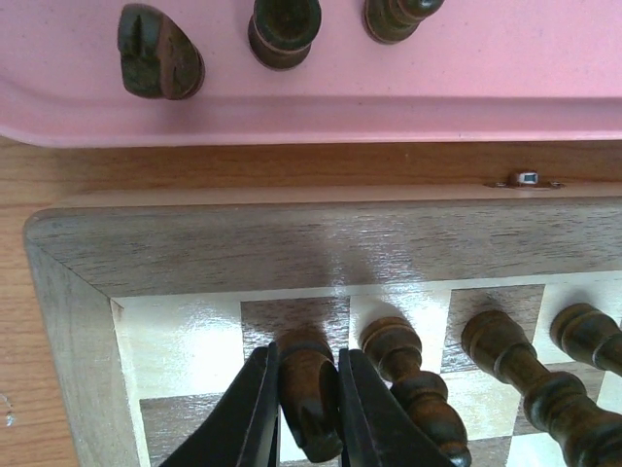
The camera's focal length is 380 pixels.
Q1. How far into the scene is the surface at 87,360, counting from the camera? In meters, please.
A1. Roughly 0.103 m.

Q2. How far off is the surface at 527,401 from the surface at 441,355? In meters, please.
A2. Around 0.030 m.

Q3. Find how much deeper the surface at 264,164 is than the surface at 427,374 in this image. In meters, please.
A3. Close to 0.028 m.

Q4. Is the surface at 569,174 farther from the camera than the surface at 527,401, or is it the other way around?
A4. Farther: the surface at 569,174

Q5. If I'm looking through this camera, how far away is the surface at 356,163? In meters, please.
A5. Roughly 0.121 m from the viewpoint.

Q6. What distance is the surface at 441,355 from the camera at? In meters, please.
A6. Roughly 0.118 m.

